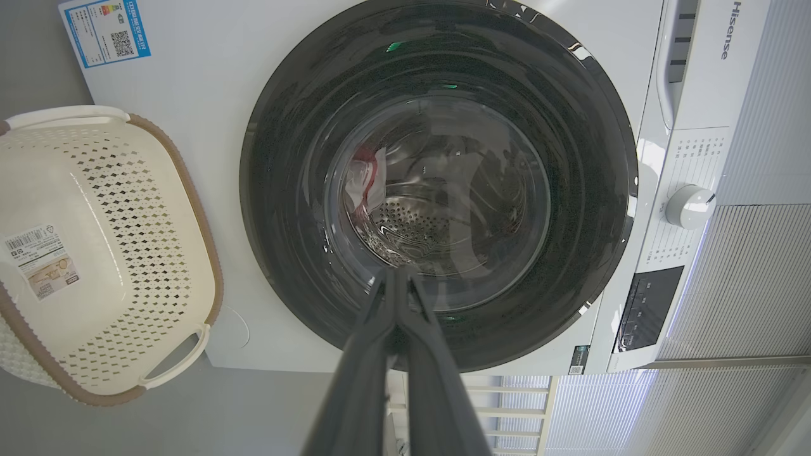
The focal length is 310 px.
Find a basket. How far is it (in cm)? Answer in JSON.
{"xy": [111, 276], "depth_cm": 40.5}
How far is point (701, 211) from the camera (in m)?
0.34
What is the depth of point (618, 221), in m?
0.32
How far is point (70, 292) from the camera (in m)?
0.35
